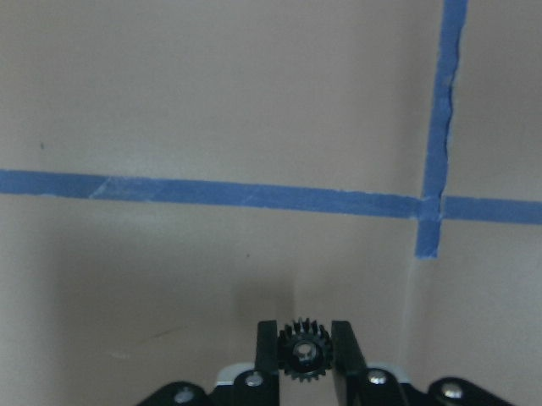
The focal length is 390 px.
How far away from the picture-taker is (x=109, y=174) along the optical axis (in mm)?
164

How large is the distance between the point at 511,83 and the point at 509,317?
10.2 cm

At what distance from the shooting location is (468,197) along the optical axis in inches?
6.62

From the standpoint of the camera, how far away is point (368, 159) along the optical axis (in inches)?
6.51

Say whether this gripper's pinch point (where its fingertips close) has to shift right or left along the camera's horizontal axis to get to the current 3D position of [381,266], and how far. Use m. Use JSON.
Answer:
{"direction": "right", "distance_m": 0.035}

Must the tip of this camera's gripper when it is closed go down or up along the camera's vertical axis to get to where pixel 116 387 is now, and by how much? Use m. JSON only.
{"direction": "down", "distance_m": 0.024}

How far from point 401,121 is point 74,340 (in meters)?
0.170

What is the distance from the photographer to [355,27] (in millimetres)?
159

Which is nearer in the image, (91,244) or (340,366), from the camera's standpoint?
(340,366)

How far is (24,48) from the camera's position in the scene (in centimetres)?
15.8

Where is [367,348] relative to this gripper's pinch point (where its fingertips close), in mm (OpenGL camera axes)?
(29, -6, -14)

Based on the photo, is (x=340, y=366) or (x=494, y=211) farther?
(x=494, y=211)

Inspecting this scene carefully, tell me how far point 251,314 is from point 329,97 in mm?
98

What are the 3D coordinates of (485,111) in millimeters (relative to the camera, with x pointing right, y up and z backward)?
(89, 39, -164)

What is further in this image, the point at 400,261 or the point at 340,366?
the point at 400,261

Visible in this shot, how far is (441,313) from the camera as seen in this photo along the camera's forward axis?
6.84 inches

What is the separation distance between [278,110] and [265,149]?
0.055 feet

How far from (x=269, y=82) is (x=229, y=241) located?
69mm

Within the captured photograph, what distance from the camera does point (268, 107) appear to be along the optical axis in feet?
0.533

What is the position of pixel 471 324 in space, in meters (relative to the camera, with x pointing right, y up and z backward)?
(0.088, -0.053, -0.175)

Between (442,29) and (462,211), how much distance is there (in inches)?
3.01

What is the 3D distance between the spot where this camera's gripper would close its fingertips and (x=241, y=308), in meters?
0.031

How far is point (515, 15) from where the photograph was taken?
6.29 inches

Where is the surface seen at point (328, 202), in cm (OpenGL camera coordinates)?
(2.3, 0.1, -16.7)

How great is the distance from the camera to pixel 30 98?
0.160 meters
